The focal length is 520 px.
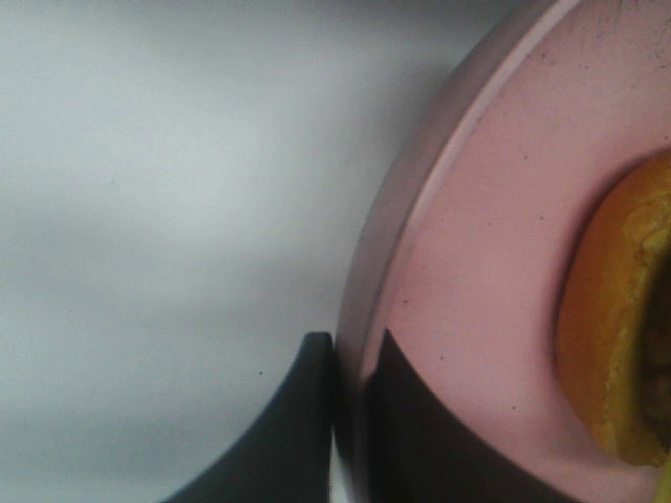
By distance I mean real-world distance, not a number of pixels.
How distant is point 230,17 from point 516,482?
0.17m

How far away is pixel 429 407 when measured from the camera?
85 mm

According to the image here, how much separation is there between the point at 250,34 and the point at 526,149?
0.374 ft

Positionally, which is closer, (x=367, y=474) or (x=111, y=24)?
(x=367, y=474)

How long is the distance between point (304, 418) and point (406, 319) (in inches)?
1.81

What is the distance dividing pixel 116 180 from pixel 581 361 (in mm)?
153

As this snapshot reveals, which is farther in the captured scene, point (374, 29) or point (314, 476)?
point (374, 29)

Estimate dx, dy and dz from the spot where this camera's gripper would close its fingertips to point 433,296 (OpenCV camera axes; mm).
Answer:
(23, -16, 3)

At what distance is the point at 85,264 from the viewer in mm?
180

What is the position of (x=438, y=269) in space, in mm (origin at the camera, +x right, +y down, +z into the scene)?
(24, 9, 122)

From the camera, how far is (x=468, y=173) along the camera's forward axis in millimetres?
117

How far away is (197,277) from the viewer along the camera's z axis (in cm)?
19.9

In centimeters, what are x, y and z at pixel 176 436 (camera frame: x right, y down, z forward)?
(-6.3, 8.1, 21.0)

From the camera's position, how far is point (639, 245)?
0.13m

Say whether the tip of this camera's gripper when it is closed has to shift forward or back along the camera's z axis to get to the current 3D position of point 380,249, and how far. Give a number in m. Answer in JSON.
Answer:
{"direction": "back", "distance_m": 0.026}

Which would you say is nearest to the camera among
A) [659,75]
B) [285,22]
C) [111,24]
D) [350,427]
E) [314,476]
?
[314,476]

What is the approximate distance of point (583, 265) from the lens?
140 millimetres

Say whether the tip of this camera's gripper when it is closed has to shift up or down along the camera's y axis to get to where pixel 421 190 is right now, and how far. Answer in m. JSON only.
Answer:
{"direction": "up", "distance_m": 0.038}

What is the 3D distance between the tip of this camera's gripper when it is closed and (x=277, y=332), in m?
0.10

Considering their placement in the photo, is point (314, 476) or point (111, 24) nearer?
point (314, 476)

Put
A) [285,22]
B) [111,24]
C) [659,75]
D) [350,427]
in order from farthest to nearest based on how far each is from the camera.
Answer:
1. [285,22]
2. [111,24]
3. [659,75]
4. [350,427]

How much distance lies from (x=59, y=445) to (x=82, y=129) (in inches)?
4.42

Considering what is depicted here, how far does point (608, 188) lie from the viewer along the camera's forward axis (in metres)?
0.14

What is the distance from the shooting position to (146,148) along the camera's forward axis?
18.1 cm

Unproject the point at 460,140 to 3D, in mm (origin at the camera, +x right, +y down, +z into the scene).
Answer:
(21, -15, 87)

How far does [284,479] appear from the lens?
2.46 inches

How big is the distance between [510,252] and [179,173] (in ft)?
0.39
